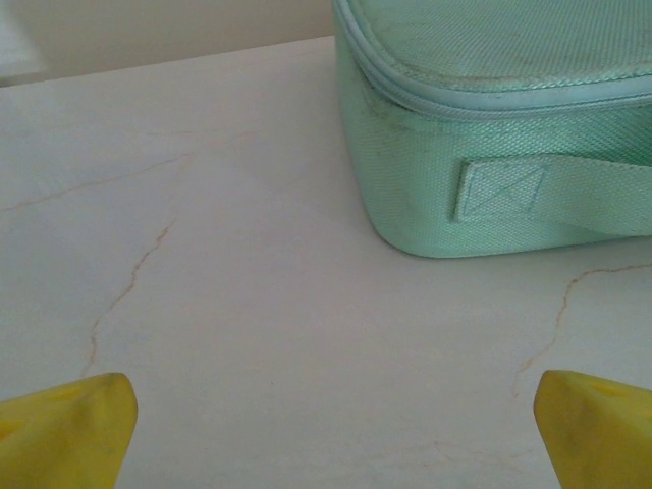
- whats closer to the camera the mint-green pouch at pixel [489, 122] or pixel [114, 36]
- The mint-green pouch at pixel [489, 122].
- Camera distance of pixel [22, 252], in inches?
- Approx. 9 inches.
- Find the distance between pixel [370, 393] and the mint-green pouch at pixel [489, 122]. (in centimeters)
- Approx. 11 centimeters.
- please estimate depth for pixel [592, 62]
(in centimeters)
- Approx. 13 centimeters.
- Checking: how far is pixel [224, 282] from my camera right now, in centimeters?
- Approx. 20 centimeters.
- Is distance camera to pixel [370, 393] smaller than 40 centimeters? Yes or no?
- Yes.
